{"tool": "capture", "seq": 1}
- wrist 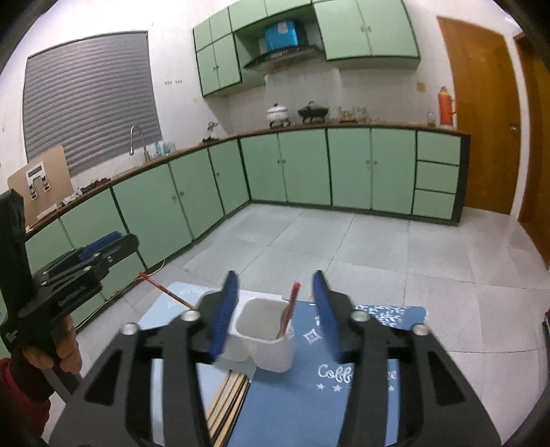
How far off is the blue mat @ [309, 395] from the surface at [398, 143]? approx. 1.62 metres
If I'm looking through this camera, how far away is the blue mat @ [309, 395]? approx. 0.24 metres
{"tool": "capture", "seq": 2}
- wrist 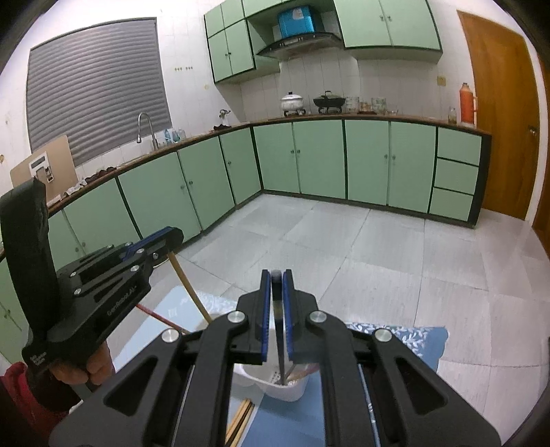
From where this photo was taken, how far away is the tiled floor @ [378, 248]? approx. 1.25 metres
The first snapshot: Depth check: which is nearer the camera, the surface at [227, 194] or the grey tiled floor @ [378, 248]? the grey tiled floor @ [378, 248]
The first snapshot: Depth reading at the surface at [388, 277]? approx. 1.07 metres
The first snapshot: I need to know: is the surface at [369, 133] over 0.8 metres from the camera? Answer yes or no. yes
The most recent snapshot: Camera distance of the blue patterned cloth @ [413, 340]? approx. 0.27 metres
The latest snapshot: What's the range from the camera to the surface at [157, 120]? approx. 1.62 metres
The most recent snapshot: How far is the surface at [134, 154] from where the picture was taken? approx. 1.53 metres
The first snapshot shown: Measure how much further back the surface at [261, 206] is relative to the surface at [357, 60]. approx. 1.02 metres
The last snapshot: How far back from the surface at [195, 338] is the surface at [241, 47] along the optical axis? approx. 1.50 metres
